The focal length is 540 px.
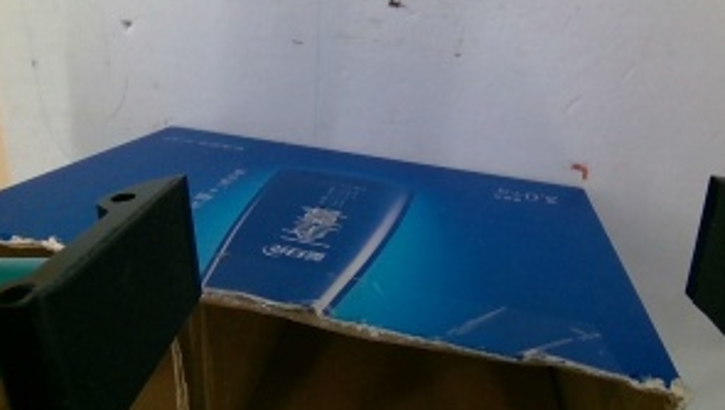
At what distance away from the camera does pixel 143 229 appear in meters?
0.084

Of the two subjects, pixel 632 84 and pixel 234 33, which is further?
pixel 234 33

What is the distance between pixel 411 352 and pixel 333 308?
147 millimetres

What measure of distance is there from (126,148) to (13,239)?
0.107 m

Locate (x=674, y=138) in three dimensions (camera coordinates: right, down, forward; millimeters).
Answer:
(167, -35, 273)

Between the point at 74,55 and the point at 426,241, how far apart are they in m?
0.248

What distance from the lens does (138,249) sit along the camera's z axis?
83mm

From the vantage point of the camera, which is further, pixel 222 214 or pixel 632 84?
pixel 632 84

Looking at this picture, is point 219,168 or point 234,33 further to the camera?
point 234,33

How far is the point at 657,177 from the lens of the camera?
282 millimetres

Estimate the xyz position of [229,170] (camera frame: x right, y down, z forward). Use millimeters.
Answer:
(-63, -17, 261)

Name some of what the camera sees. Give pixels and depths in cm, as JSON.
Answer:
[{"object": "carton", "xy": [416, 259], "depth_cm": 19.5}]

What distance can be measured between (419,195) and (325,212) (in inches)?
2.08

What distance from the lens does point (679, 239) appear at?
29.1 cm

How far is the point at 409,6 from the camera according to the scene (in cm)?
27.5

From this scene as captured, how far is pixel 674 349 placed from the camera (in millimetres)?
316

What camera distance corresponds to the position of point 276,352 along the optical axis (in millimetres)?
288

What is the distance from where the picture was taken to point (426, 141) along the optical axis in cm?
29.9
